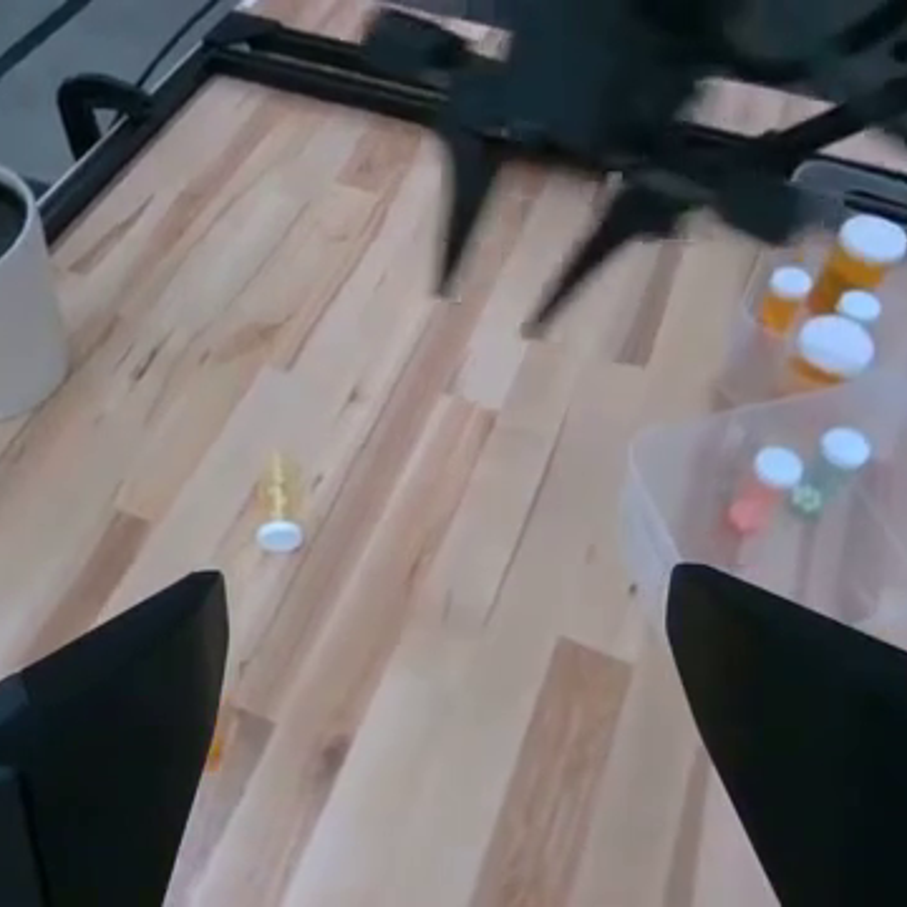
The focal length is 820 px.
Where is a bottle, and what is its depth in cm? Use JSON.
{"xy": [832, 348], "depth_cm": 52.4}
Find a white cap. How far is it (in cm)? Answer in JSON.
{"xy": [872, 238], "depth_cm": 58.4}
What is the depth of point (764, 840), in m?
0.085
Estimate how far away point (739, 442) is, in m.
0.524
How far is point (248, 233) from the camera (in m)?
0.698
